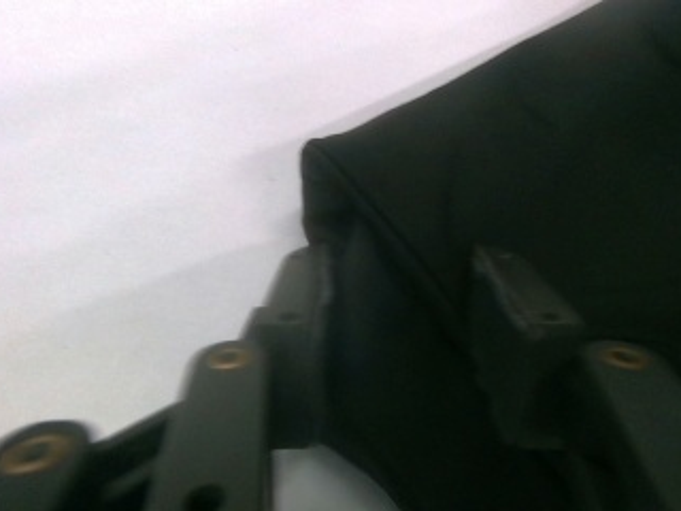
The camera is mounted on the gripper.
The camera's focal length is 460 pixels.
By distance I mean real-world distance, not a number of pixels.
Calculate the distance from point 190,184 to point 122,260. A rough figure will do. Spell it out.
One inch.
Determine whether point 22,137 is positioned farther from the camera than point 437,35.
No.
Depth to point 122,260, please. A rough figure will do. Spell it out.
Four inches.
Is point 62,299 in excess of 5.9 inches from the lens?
No.
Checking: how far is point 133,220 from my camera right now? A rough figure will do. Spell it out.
Four inches.
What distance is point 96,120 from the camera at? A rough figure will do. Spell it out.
Five inches.
